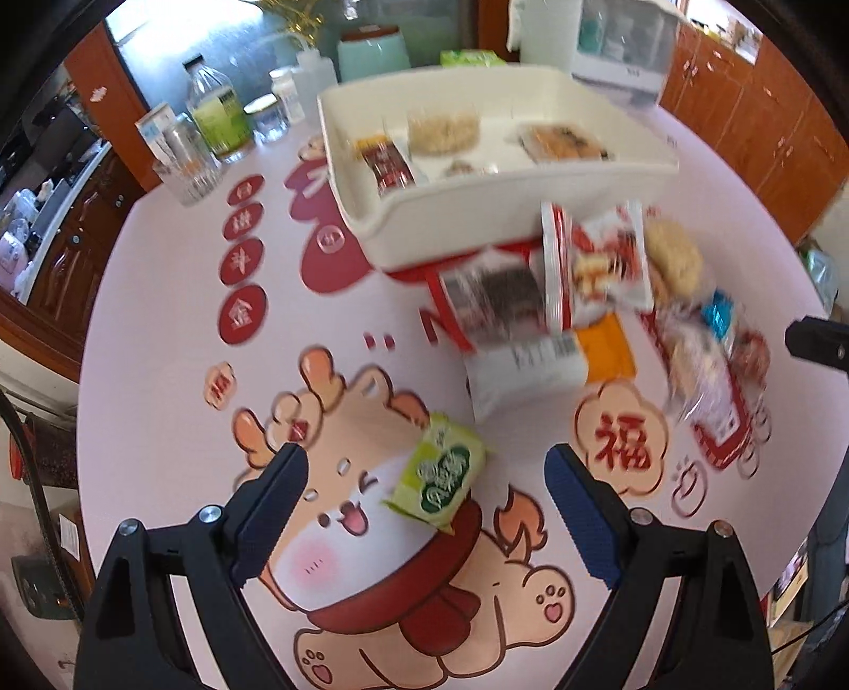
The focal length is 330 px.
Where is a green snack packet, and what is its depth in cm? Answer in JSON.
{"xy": [449, 456], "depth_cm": 18.8}
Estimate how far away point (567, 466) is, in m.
0.092
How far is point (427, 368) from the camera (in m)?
0.228
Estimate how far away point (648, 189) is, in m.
0.217
